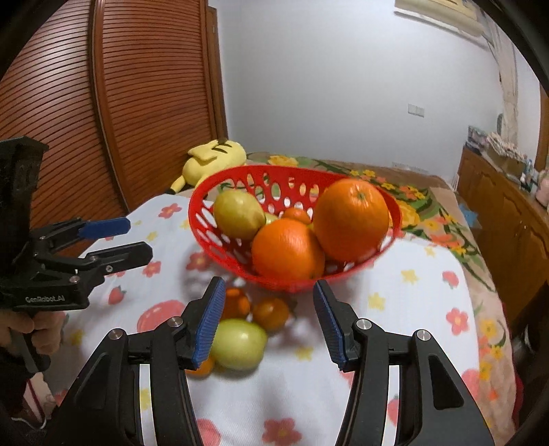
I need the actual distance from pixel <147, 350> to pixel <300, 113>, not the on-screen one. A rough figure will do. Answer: Approximately 2168 millimetres.
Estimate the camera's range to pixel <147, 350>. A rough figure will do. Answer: Roughly 61 millimetres.
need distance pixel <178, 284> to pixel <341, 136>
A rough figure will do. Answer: Approximately 2029 millimetres.
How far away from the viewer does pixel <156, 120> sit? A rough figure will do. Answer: The camera is 794 millimetres from pixel <156, 120>.
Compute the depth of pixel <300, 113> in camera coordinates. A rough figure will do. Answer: Maybe 1851 millimetres.
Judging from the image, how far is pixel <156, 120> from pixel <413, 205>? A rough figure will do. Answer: Straight line: 1326 millimetres.
